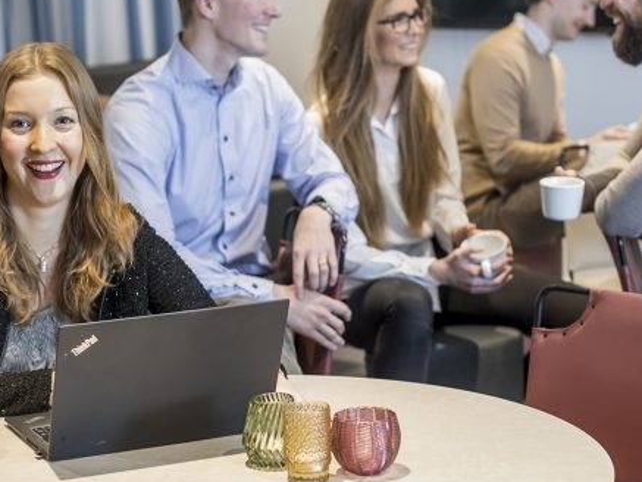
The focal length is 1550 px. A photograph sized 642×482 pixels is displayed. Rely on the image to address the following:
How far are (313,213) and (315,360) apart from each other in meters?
0.32

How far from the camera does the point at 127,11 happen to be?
6511mm

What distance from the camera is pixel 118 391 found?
2.05m

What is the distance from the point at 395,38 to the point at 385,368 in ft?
2.76

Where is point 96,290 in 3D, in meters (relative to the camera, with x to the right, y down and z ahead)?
(-0.37, 0.08, 2.58)

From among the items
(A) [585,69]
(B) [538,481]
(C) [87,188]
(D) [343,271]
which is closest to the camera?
(B) [538,481]

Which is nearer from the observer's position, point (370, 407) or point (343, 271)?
point (370, 407)

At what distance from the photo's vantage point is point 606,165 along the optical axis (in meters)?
3.79

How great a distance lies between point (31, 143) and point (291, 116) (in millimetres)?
1146

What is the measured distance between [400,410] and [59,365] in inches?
22.4

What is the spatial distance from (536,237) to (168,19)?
2754 millimetres

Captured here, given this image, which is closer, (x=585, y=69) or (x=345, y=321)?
(x=345, y=321)

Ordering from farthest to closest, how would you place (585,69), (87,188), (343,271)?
(585,69) > (343,271) > (87,188)

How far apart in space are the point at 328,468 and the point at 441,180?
6.69ft

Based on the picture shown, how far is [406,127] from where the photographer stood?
3.94 metres

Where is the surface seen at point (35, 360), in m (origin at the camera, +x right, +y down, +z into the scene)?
(-0.47, 0.20, 2.58)

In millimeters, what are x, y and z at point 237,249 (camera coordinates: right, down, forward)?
(-190, 18, 3531)

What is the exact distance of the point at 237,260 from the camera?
11.6 feet

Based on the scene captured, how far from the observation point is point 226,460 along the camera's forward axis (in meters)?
2.10

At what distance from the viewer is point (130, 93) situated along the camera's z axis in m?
3.44

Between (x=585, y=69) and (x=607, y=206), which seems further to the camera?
(x=585, y=69)

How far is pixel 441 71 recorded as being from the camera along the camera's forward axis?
19.0 ft

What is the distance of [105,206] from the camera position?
2.63m
